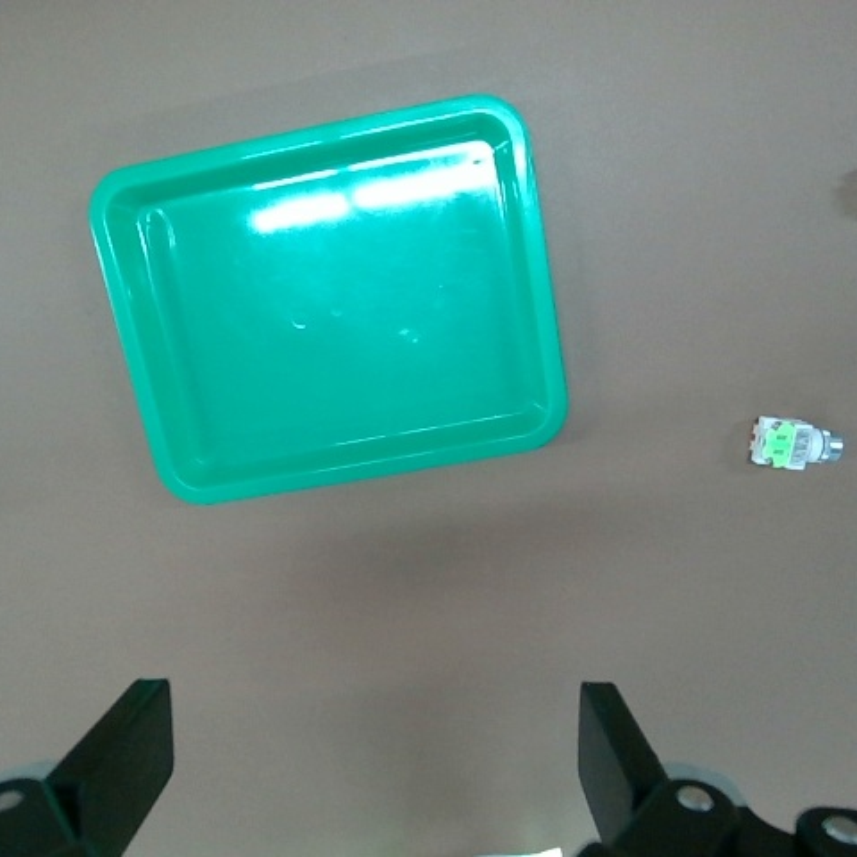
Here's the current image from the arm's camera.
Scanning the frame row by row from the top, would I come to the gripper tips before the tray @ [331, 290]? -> no
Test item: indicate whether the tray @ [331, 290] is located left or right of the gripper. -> left
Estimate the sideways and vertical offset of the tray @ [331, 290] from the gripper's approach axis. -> left by 6 centimeters, then up by 14 centimeters
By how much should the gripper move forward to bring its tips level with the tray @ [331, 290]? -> 40 centimeters
